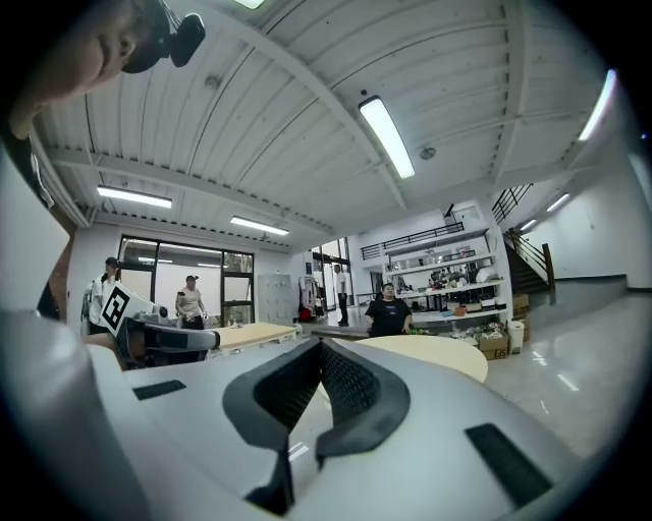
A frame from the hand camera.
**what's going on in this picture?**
a fisheye view from a gripper shows a big white-walled workshop with several people standing around, pale tables, stocked shelves and a staircase, with part of someone's face close up in the top left corner.

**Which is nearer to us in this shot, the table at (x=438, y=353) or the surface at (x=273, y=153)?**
The table at (x=438, y=353)

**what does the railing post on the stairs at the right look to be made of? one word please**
wood

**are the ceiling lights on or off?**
they're switched on

